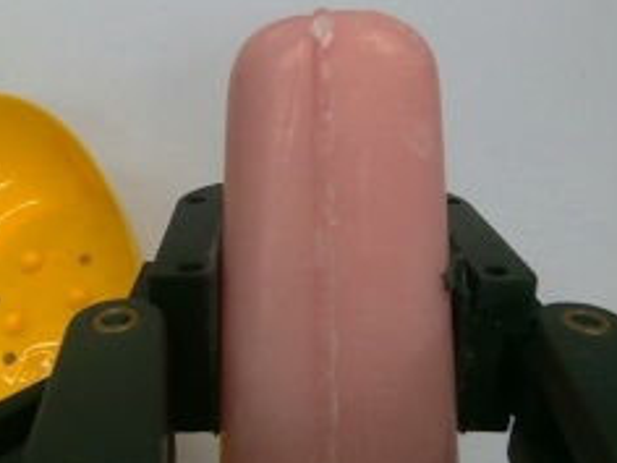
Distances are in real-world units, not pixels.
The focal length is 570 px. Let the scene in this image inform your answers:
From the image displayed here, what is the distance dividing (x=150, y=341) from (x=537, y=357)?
0.05 m

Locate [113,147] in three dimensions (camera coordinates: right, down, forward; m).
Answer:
(-0.080, -0.034, 0.228)

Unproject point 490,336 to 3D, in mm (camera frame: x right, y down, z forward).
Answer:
(25, 15, 81)

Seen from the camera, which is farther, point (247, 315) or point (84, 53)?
point (84, 53)

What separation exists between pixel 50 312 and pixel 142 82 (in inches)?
4.37

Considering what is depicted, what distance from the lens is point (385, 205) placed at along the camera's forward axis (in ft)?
0.27

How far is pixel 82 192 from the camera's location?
7.22 inches

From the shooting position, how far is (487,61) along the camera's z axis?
0.26 metres

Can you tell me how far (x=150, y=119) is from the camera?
234 mm

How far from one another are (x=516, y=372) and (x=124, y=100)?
0.20 metres

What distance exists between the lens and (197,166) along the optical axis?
0.747ft

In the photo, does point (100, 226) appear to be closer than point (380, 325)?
No

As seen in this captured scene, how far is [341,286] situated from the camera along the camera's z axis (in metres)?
0.08

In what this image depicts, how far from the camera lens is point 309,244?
7.9 centimetres

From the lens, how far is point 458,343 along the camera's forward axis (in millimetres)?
84

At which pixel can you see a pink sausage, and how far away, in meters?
(335, 286), 0.078 meters

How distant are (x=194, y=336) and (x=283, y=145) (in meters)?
0.03

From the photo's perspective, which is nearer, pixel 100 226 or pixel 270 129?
pixel 270 129
